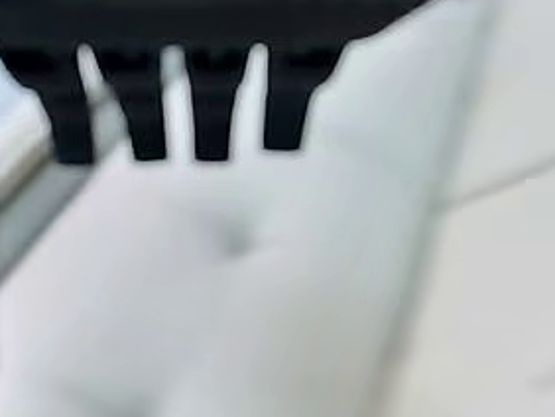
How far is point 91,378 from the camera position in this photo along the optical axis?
41.8 cm

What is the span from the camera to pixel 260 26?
0.079 m

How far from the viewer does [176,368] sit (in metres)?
0.435

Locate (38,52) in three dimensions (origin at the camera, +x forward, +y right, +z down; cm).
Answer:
(8.8, -3.7, -2.4)

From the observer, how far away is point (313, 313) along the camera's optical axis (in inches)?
18.97

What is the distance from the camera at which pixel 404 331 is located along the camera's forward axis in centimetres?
48.9

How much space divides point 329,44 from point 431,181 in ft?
1.690

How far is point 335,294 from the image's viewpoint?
49.6cm

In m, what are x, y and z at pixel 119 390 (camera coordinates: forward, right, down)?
(0.418, -0.113, 0.128)

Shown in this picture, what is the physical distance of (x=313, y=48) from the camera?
9.4 cm

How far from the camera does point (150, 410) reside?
415 millimetres

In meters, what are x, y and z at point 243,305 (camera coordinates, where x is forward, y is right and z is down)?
(0.474, -0.029, 0.077)

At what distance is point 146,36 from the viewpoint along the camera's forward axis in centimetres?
7.6

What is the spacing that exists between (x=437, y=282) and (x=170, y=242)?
0.227 metres
